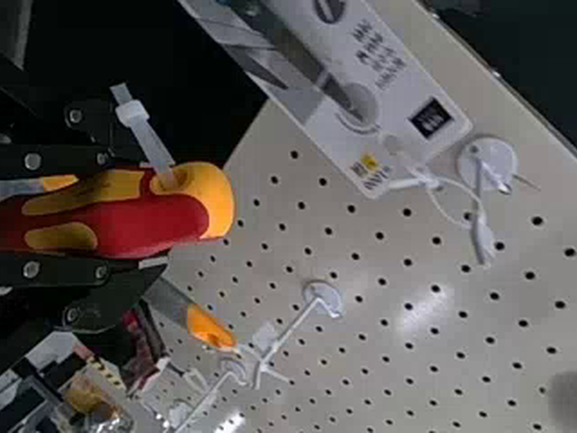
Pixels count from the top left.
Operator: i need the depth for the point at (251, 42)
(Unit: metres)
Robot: Somewhere near 0.190 m.
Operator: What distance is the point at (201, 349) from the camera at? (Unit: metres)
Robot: Around 0.456 m.
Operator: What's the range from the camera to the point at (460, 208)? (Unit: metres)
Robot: Roughly 0.250 m.
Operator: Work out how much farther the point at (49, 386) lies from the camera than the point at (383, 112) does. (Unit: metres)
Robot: About 0.310 m.
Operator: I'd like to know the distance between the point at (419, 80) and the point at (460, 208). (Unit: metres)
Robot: They're about 0.128 m apart.
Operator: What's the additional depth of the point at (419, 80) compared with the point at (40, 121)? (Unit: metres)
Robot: 0.035 m more distance.
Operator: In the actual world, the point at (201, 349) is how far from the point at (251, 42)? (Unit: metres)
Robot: Estimated: 0.364 m.
